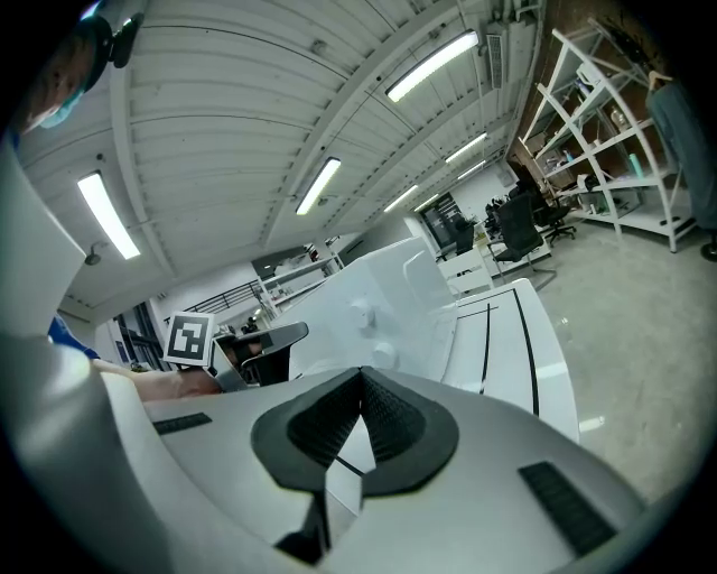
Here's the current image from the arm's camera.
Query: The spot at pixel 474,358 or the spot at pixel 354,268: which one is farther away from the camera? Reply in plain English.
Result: Out of the spot at pixel 474,358 and the spot at pixel 354,268, the one further from the camera is the spot at pixel 474,358.
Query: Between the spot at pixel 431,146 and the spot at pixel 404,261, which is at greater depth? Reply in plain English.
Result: Of the pair the spot at pixel 431,146 and the spot at pixel 404,261, the one farther out is the spot at pixel 431,146.
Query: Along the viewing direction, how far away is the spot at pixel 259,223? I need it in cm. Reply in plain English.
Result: In camera coordinates, the spot at pixel 259,223 has a depth of 278 cm.
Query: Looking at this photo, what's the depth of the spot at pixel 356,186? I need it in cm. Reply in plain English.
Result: The camera is separated from the spot at pixel 356,186 by 346 cm.
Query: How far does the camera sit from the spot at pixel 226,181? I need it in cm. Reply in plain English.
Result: Seen from the camera, the spot at pixel 226,181 lies at a depth of 157 cm.
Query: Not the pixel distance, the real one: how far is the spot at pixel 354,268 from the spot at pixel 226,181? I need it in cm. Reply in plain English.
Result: The distance from the spot at pixel 354,268 to the spot at pixel 226,181 is 247 cm.
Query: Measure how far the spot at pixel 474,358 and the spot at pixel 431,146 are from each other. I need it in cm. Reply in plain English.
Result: Measured point to point, the spot at pixel 474,358 and the spot at pixel 431,146 are 437 cm apart.
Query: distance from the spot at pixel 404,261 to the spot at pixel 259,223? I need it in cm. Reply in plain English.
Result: The distance of the spot at pixel 404,261 from the spot at pixel 259,223 is about 335 cm.
